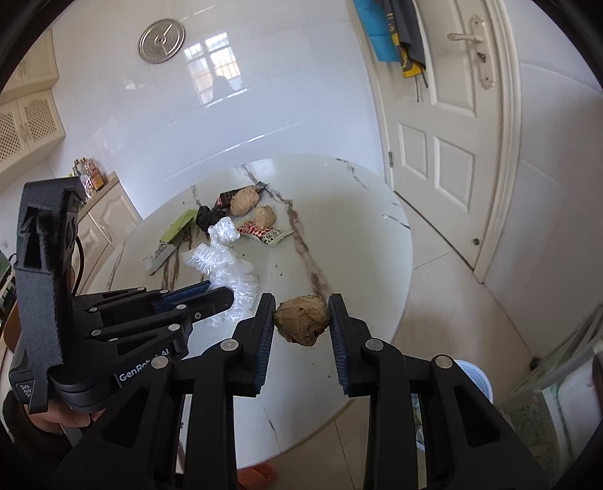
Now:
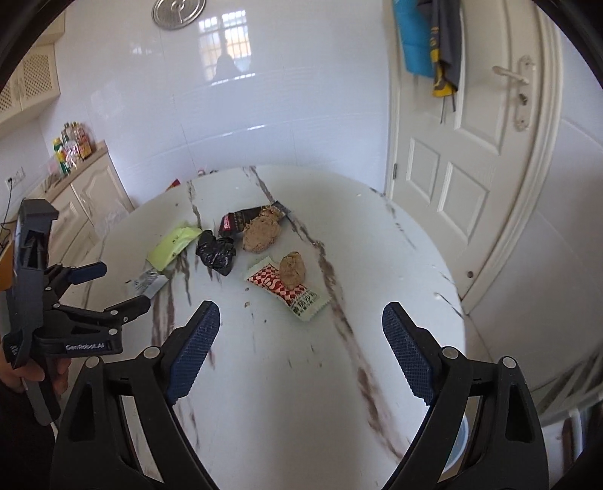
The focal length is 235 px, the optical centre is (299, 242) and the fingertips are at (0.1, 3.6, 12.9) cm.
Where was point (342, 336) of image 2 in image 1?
[300, 253]
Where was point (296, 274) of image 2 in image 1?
[265, 218]
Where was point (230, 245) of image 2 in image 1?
[221, 213]
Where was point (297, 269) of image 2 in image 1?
[267, 215]
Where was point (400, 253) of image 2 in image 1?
[354, 194]
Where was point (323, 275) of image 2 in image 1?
[290, 219]
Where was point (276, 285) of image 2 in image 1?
[252, 229]
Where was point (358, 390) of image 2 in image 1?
[311, 288]
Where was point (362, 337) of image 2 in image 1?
[315, 251]
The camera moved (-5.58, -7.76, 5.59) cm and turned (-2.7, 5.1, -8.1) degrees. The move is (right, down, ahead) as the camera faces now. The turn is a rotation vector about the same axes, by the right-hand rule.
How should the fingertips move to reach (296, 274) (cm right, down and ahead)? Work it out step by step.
In image 1: (265, 218)
Lens distortion: small
Without the rotation = (265, 218) rotated by (2.7, -5.1, 8.1) degrees = (248, 200)
Parallax in y = 200 − 274 = -74 px
Pixels from centre = 200 − 242 = -42 px
Depth = (focal length × move down − pixels from centre × move ahead) / parallax = (235 × (-7.76) − (-42) × 5.59) / (-74) = (-1823.6 − (-234.78)) / (-74) = -1588.82 / (-74) = 21.5 cm
Right of the camera = (x − centre x) × depth / focal length = (296 − 299) × 21.5 / 235 = -0.3 cm
Down from the camera = (y − centre y) × depth / focal length = (274 − 242) × 21.5 / 235 = 2.9 cm
From the fingertips = (right, down, depth) − fingertips = (-0.3, 2.9, 21.5) − (0.1, 3.6, 12.9) = (-0.4, -0.7, 8.6) cm
Between the fingers? no
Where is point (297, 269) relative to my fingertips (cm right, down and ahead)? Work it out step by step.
In image 1: (267, 215)
Lens distortion: small
Without the rotation = (267, 215) rotated by (2.7, -5.1, 8.1) degrees = (250, 197)
Parallax in y = 197 − 269 = -72 px
Pixels from centre = 197 − 242 = -45 px
Depth = (focal length × move down − pixels from centre × move ahead) / parallax = (235 × (-7.76) − (-45) × 5.59) / (-72) = (-1823.6 − (-251.55)) / (-72) = -1572.05 / (-72) = 21.8 cm
Right of the camera = (x − centre x) × depth / focal length = (297 − 299) × 21.8 / 235 = -0.2 cm
Down from the camera = (y − centre y) × depth / focal length = (269 − 242) × 21.8 / 235 = 2.5 cm
From the fingertips = (right, down, depth) − fingertips = (-0.2, 2.5, 21.8) − (0.1, 3.6, 12.9) = (-0.3, -1.1, 8.9) cm
Between the fingers? no
